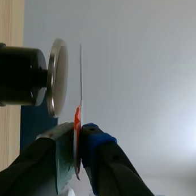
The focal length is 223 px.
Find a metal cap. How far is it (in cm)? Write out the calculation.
Position in the image: (57, 76)
Edge pixels: (55, 116), (59, 38)
Size in the image = √((59 − 55)² + (116 − 38)²) = 78 px
Physical size ≈ 4.5 cm
Distance = focal length × physical size ÷ size in the image = 223 × 4.5 ÷ 78 = 12.9 cm
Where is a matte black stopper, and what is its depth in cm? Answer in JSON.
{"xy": [15, 74], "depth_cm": 12.6}
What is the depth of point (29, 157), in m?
0.088
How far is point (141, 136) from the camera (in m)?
1.934
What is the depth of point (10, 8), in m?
0.424
